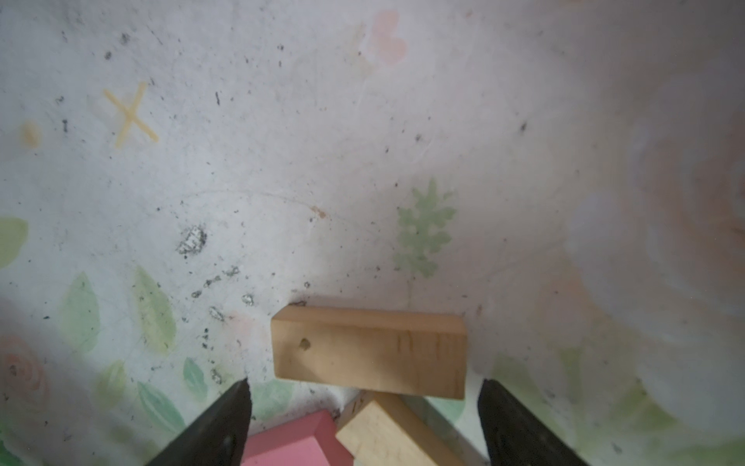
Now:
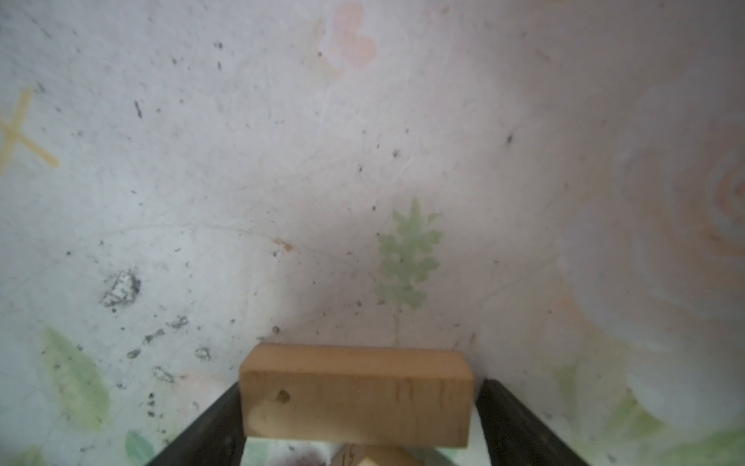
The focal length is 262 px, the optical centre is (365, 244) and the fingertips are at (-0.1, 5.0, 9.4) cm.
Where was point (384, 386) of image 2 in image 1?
[388, 337]
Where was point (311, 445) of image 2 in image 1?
[328, 390]
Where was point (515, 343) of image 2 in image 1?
[520, 319]
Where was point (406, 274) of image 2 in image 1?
[421, 245]
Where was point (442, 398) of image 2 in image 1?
[439, 351]
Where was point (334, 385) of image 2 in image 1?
[346, 335]
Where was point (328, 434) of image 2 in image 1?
[341, 379]
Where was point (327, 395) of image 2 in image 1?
[340, 344]
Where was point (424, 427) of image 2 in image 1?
[423, 377]
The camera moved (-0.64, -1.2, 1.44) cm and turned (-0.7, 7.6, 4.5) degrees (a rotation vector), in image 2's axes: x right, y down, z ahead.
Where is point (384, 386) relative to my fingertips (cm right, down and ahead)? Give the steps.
In image 1: (388, 337)
Lens distortion: small
Corrected for the turn = (388, 337) rotated by (0.7, -7.6, -4.5) degrees = (360, 332)
Shift in y = 332 - 386 = -54 px
Pixels from centre = 332 - 244 = 88 px
Depth = (focal length · move down - pixels from centre · move ahead) / shift = (262 · (-1.2) - 88 · 1.44) / (-54) = (-314.4 - 126.72) / (-54) = -441.12 / (-54) = 8.2 cm
Right of the camera ≈ 0.6 cm
Down from the camera ≈ 4.1 cm
From the fingertips = (right, down, depth) - fingertips = (0.6, 4.1, 8.2) - (-0.1, 5.0, 9.4) = (0.7, -0.9, -1.2) cm
Between the fingers? maybe
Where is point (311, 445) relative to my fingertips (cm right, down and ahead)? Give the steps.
In image 1: (328, 390)
Lens distortion: small
Corrected for the turn = (328, 390) rotated by (0.7, -7.6, -4.5) degrees = (304, 393)
Shift in y = 393 - 445 = -52 px
Pixels from centre = 393 - 244 = 149 px
Depth = (focal length · move down - pixels from centre · move ahead) / shift = (262 · (-1.2) - 149 · 1.44) / (-52) = (-314.4 - 214.56) / (-52) = -528.96 / (-52) = 10.2 cm
Right of the camera ≈ -2.1 cm
Down from the camera ≈ 7.3 cm
From the fingertips = (right, down, depth) - fingertips = (-2.1, 7.3, 10.2) - (-0.1, 5.0, 9.4) = (-2.0, 2.3, 0.8) cm
Between the fingers? no
